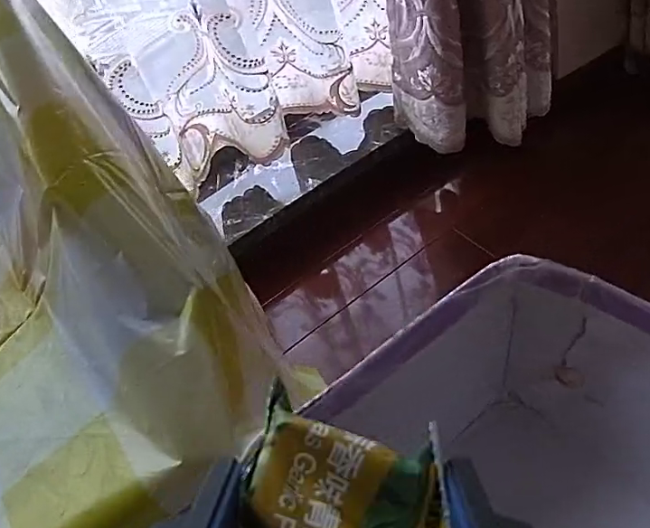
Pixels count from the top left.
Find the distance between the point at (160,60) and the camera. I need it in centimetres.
89.0
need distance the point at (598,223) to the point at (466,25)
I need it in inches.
19.4
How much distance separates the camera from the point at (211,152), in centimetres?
108.1
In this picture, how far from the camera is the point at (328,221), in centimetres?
118.8
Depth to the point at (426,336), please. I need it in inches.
8.6
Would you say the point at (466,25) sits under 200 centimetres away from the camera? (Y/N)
Y.
